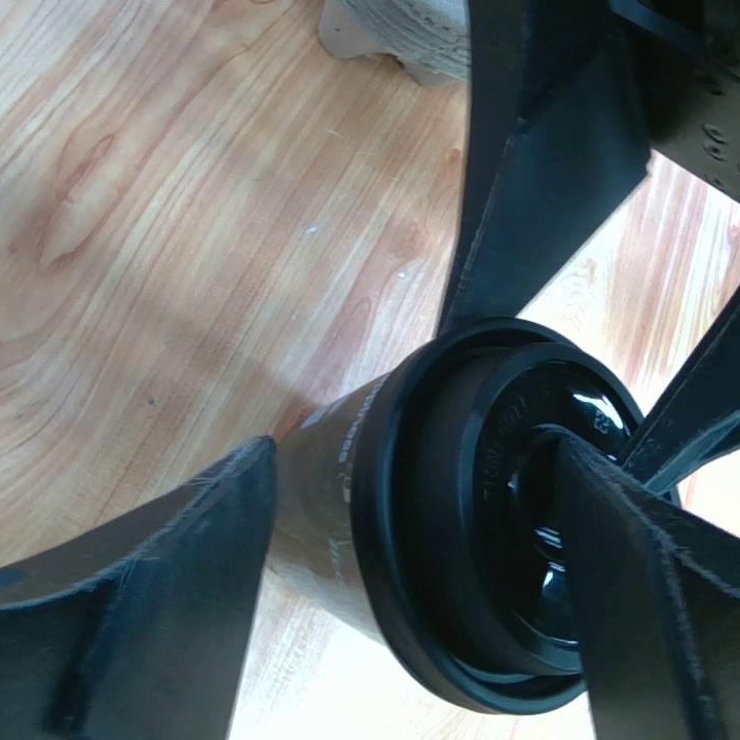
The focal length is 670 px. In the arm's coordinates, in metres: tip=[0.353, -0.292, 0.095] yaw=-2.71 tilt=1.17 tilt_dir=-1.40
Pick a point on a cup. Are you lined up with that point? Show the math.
Cup: at (367, 493)
Spot straight below the gripper: (413, 461)
Gap right in the image ≈ -0.016 m
Gap up in the image ≈ -0.008 m
Image right, in the arm's axes = (cos(yaw), sin(yaw)) = (cos(-2.71), sin(-2.71)) = (-0.908, -0.418)
Image up, in the arm's axes = (-sin(yaw), cos(yaw)) = (0.418, -0.908)
Move = gap right · image right + gap up · image up = -0.016 · (-0.908, -0.418) + (-0.008) · (0.418, -0.908) = (0.011, 0.014) m
New position = tip + move = (0.353, -0.292) + (0.011, 0.014) = (0.364, -0.278) m
Distance to move = √(0.011² + 0.014²) = 0.018 m
Lined up (within 0.02 m)? 0.018 < 0.02, so yes
